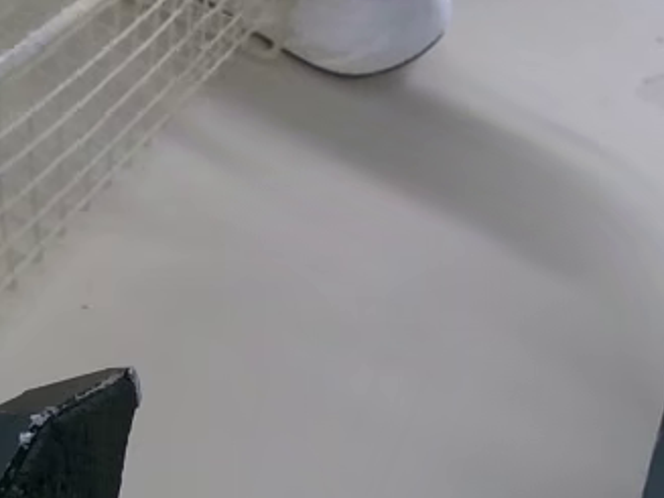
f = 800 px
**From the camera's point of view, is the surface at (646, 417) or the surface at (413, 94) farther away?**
surface at (413, 94)

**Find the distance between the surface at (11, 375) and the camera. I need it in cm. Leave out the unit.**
24.5

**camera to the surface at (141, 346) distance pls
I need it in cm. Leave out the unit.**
26.5

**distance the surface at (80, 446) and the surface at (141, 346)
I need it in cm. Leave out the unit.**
19.2

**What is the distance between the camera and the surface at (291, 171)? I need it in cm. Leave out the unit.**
34.3

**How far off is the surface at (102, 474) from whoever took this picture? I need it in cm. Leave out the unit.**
8.3

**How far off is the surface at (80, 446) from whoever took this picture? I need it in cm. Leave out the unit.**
7.8

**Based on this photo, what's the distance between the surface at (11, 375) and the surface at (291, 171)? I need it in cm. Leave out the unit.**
14.6

